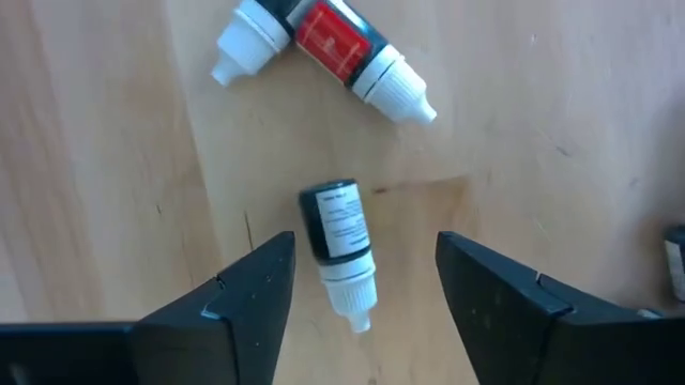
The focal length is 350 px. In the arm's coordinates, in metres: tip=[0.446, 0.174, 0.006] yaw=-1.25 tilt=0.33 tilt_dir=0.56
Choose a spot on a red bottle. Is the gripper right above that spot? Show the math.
Red bottle: pixel (348, 54)
Spot straight below the gripper: (375, 250)
Gap right in the picture: about -0.009 m
Gap up in the picture: about 0.058 m
Picture right, in the arm's axes = (cos(yaw), sin(yaw)) = (cos(-1.25), sin(-1.25)) = (0.315, -0.949)
Picture up, in the arm's axes = (-sin(yaw), cos(yaw)) = (0.949, 0.315)
Move = gap right * picture right + gap up * picture up = -0.009 * (0.315, -0.949) + 0.058 * (0.949, 0.315) = (0.052, 0.027) m
Target = tip + move = (0.446, 0.174) + (0.052, 0.027) = (0.498, 0.201) m
Distance to move = sqrt(0.052^2 + 0.027^2) = 0.059 m
Lined up (within 0.02 m)? 0.059 >= 0.02, so no
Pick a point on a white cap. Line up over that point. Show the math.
White cap: pixel (350, 285)
Spot straight below the gripper: (375, 250)
Gap right in the picture: about -0.008 m
Gap up in the picture: about -0.009 m
Picture right, in the arm's axes = (cos(yaw), sin(yaw)) = (cos(-1.25), sin(-1.25)) = (0.315, -0.949)
Picture up, in the arm's axes = (-sin(yaw), cos(yaw)) = (0.949, 0.315)
Move = gap right * picture right + gap up * picture up = -0.008 * (0.315, -0.949) + (-0.009) * (0.949, 0.315) = (-0.011, 0.005) m
Target = tip + move = (0.446, 0.174) + (-0.011, 0.005) = (0.435, 0.179) m
Distance to move = sqrt((-0.011)^2 + 0.005^2) = 0.012 m
Already lined up (within 0.02 m)? 0.012 < 0.02, so yes
